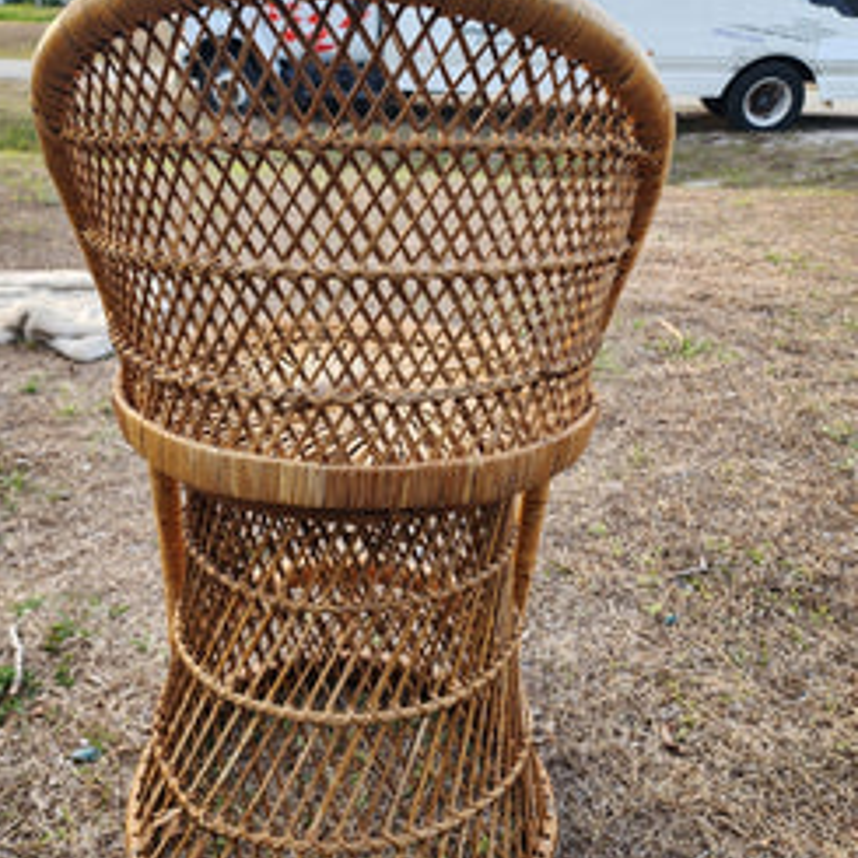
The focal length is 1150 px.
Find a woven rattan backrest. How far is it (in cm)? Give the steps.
Pixel: (351, 201)
Endpoints: (36, 61), (604, 320)
Size in the image = sqrt((604 - 36)^2 + (320 - 61)^2) = 624 px
Physical size ≈ 50.4 cm
Distance from the camera = focal length * physical size / size in the image = 1150 * 50.4 / 624 = 92.9 cm
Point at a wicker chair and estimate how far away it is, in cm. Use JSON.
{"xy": [351, 418], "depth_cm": 104.1}
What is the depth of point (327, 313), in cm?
92.7
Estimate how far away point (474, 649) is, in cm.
123.0
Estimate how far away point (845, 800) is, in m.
1.456
